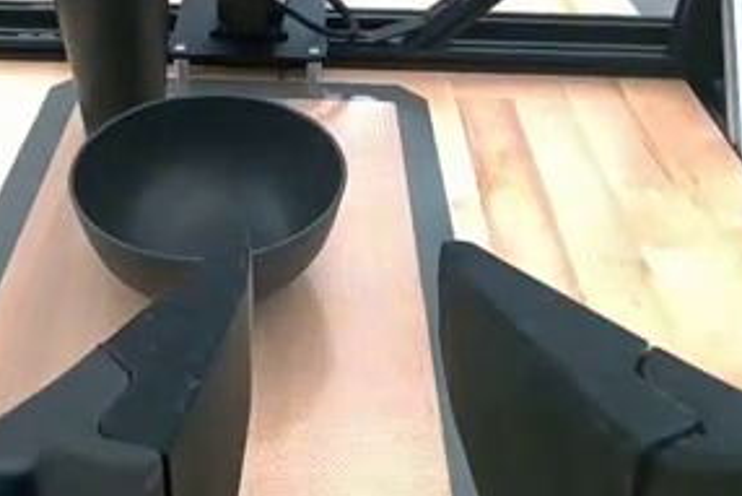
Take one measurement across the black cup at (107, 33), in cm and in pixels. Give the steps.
Actual size ≈ 6.6 cm
Edges: (66, 43), (167, 19)
Size in pixels = √((167 − 66)² + (43 − 19)²) = 104 px
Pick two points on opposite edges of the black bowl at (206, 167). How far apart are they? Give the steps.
Actual size ≈ 14.6 cm
Edges: (71, 197), (341, 197)
Size in pixels = 341 − 71 = 270 px
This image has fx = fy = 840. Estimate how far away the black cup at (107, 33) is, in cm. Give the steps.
Depth = focal length × actual size / size in pixels = 840 × 6.6 / 104 = 53.3 cm
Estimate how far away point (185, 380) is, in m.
0.07
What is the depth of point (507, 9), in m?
0.77
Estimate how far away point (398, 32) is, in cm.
69.2
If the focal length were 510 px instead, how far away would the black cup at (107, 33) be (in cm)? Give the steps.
Depth = focal length × actual size / size in pixels = 510 × 6.6 / 104 = 32.4 cm
